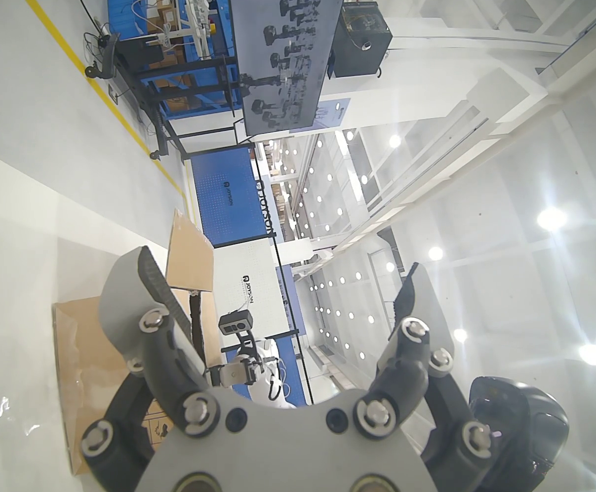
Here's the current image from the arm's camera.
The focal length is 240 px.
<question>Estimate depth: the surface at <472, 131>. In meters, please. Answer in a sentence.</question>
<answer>It's about 4.31 metres away.</answer>
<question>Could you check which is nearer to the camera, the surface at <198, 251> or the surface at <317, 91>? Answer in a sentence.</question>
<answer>I'd say the surface at <198, 251>.</answer>
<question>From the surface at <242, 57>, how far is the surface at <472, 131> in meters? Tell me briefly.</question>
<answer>About 4.43 metres, straight-line.</answer>
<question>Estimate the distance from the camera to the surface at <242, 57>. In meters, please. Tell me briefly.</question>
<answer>Close to 1.84 metres.</answer>
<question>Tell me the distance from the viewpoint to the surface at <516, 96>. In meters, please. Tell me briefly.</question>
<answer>Roughly 3.19 metres.</answer>
